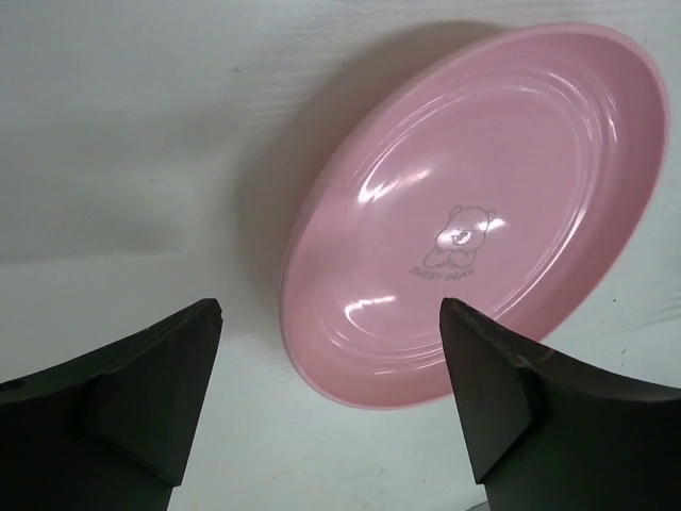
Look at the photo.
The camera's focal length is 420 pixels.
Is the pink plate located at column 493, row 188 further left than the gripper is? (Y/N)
N
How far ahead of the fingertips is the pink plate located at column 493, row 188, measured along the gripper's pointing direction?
6.8 centimetres.
